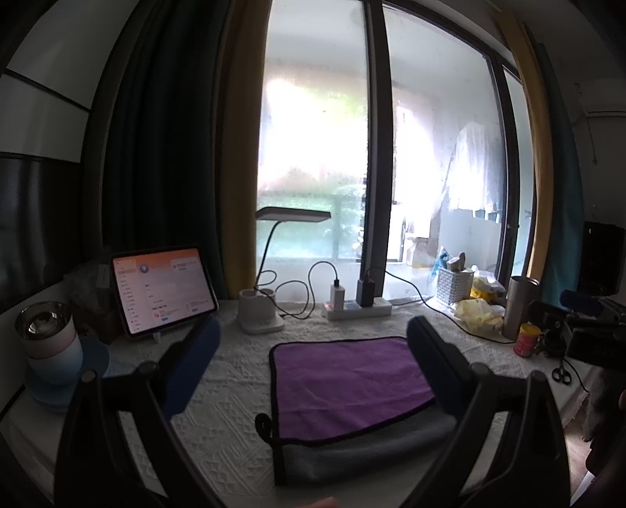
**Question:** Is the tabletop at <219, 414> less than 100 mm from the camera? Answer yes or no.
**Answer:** no

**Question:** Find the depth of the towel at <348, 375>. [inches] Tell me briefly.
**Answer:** The depth of the towel at <348, 375> is 14.7 in.

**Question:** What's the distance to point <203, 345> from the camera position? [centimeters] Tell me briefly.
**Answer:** The distance from the camera to point <203, 345> is 9.0 cm.

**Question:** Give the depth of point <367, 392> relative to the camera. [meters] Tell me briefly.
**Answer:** The camera sees point <367, 392> at a depth of 0.329 m.

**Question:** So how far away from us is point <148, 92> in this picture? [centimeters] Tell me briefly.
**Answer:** Point <148, 92> is at a depth of 40.9 cm.

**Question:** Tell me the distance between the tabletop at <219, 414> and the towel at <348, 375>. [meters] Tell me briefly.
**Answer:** The Euclidean distance from the tabletop at <219, 414> to the towel at <348, 375> measures 0.223 m.

